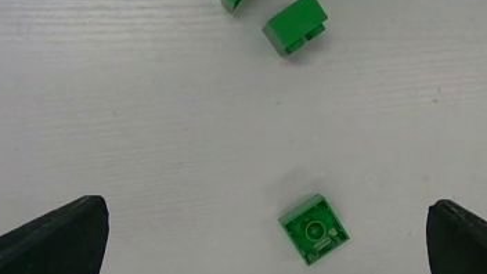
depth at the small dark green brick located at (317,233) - 34 cm.
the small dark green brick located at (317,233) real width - 3 cm.
